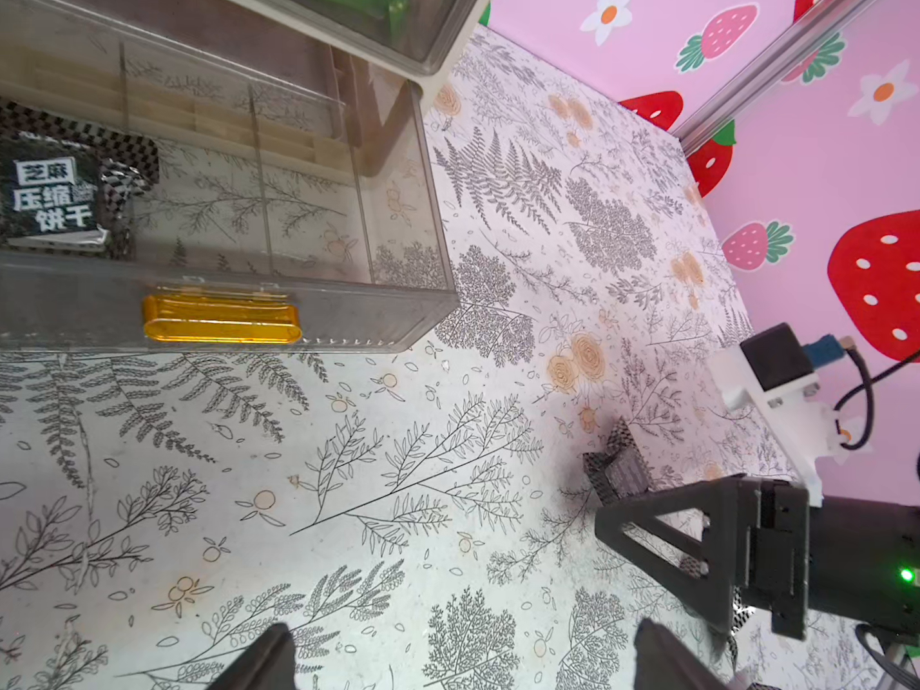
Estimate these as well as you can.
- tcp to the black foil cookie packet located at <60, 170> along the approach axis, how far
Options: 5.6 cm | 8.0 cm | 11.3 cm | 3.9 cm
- 11.3 cm
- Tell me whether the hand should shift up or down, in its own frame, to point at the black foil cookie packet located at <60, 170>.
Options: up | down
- up
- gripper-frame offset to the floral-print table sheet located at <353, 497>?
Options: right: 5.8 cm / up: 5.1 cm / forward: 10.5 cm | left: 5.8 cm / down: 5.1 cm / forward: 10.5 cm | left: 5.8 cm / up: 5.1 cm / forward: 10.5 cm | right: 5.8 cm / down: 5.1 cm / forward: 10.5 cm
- left: 5.8 cm / down: 5.1 cm / forward: 10.5 cm
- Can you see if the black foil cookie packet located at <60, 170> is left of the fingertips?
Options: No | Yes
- Yes
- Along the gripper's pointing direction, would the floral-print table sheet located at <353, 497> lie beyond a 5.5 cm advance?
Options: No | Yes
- Yes
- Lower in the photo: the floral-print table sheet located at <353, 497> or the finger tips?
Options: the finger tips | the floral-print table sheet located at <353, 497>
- the finger tips
